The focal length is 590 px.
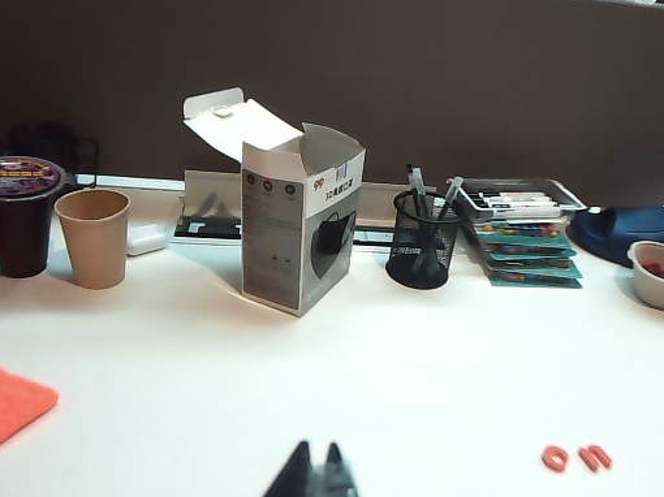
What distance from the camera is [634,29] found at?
2.681 feet

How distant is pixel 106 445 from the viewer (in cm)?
50.4

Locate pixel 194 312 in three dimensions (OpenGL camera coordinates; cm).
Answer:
(-15.0, -7.0, -66.5)

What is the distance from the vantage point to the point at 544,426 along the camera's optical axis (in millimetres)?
557

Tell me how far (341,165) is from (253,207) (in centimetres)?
10.5

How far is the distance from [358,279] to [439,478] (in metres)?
0.304

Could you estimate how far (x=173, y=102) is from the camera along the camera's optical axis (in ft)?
2.789

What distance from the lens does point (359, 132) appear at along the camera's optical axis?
34.67 inches

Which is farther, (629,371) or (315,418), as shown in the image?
(629,371)

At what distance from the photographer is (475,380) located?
60.4cm

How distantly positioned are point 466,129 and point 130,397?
599mm

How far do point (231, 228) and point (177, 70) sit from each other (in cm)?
22.9

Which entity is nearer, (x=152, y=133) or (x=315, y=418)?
(x=315, y=418)

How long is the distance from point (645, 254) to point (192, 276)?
613 millimetres

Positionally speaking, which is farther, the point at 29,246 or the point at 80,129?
the point at 80,129

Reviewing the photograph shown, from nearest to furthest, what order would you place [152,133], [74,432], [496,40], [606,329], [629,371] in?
1. [74,432]
2. [629,371]
3. [606,329]
4. [496,40]
5. [152,133]

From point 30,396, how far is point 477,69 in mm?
678

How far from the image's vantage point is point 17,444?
1.638 ft

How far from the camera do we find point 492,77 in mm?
844

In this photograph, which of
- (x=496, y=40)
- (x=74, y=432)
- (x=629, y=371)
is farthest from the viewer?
(x=496, y=40)

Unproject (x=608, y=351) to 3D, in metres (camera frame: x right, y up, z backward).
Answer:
(0.317, -0.119, -0.664)

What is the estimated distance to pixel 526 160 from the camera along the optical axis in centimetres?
91.6

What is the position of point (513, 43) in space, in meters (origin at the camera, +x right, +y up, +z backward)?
(0.259, 0.293, -0.821)
